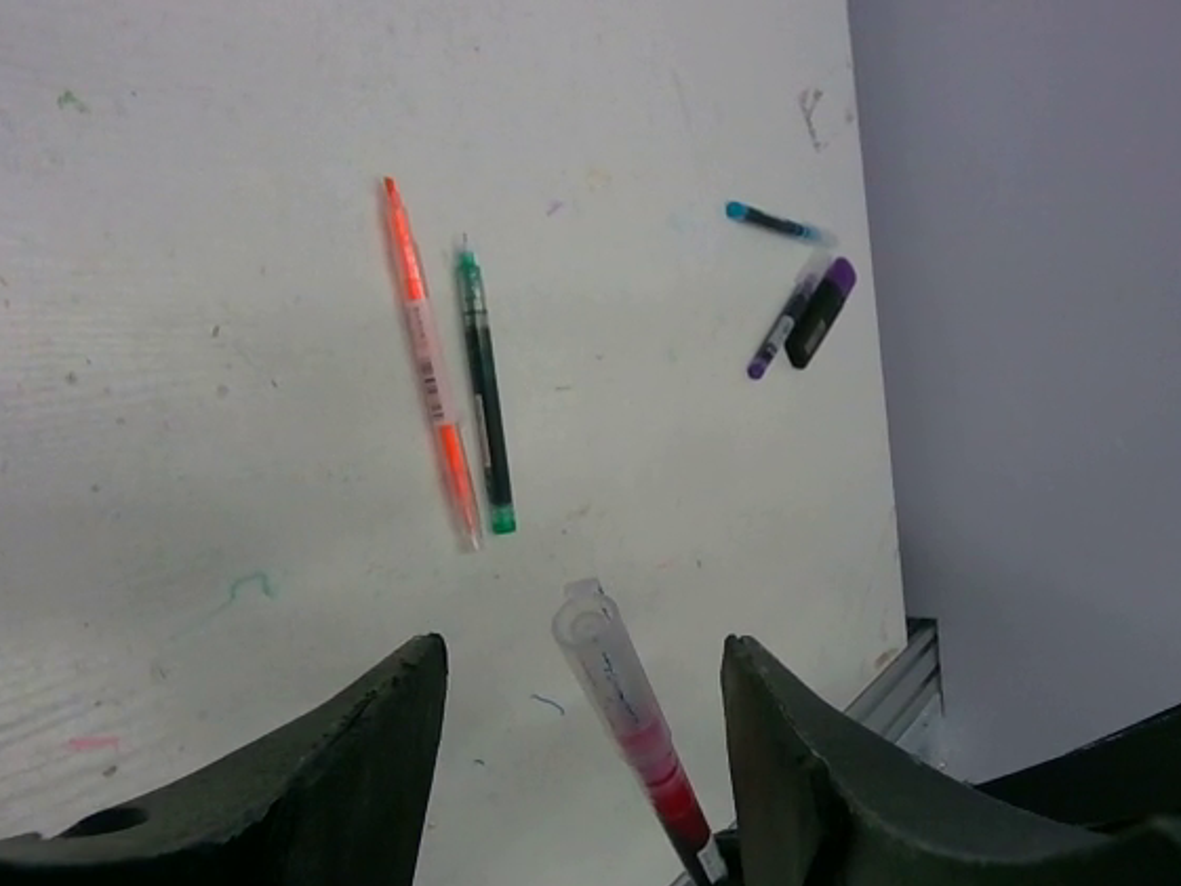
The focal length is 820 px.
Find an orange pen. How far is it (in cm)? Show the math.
Pixel: (419, 316)
Edge pixels: (386, 177), (473, 548)
Size in the image = sqrt((473 - 386)^2 + (548 - 177)^2) = 381 px
True size: about 14.6 cm
Depth = focal length * true size / size in the image = 820 * 14.6 / 381 = 31.4 cm
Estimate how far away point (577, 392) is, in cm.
38.9
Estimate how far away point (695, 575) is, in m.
0.468
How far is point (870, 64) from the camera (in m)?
0.684
